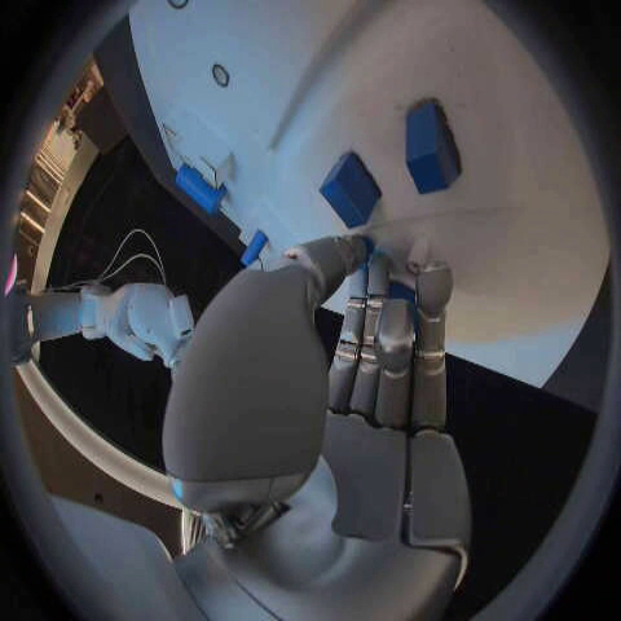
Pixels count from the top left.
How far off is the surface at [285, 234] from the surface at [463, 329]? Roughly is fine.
7 inches
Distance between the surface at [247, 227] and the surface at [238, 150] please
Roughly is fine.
5 inches
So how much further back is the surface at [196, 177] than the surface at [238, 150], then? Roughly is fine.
2 inches
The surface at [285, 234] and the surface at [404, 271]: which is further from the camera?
The surface at [285, 234]
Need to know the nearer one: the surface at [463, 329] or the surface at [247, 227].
The surface at [463, 329]
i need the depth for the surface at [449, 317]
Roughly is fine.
4 inches
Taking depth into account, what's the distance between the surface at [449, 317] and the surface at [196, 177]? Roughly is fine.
11 inches
